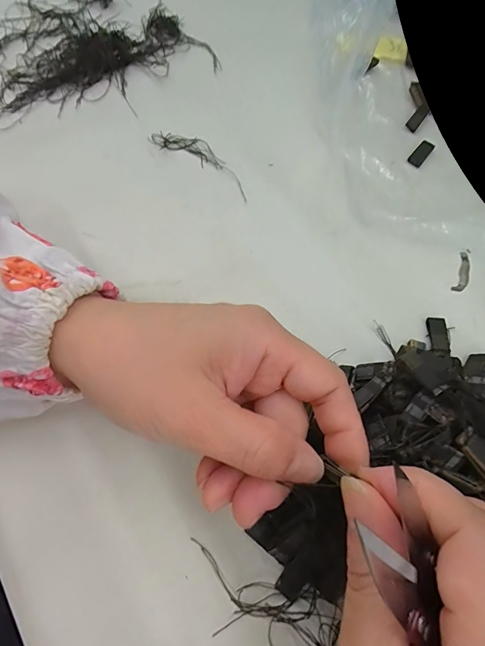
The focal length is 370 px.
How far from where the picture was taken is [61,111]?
267 mm

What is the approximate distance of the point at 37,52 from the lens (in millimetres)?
294

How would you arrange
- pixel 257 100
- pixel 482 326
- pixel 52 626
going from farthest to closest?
pixel 257 100 > pixel 482 326 > pixel 52 626

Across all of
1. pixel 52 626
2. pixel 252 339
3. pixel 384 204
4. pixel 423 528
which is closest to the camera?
pixel 423 528

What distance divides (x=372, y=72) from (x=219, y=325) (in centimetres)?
29.2

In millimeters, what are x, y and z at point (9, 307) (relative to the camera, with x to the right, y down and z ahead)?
(-82, -5, 130)

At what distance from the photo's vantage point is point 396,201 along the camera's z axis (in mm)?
253

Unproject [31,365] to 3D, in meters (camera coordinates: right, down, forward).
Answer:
(-0.078, 0.016, 0.136)

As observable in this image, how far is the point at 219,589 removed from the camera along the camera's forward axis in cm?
16.3

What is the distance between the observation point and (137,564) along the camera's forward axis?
167 mm

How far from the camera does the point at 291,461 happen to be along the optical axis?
129 mm

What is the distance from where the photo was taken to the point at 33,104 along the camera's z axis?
0.27 m

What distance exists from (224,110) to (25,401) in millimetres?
247

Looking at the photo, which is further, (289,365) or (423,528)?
(289,365)

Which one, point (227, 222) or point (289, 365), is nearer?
point (289, 365)

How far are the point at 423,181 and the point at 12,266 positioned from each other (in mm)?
261

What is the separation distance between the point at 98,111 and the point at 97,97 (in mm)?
15

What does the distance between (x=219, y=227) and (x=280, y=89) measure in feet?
0.45

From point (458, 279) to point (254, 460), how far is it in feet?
0.61

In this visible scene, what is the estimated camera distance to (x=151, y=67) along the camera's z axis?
0.941ft

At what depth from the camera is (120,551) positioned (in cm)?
16.9

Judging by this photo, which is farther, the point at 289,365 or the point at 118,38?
the point at 118,38

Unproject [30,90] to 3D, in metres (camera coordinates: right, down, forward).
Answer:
(-0.160, -0.175, 0.278)
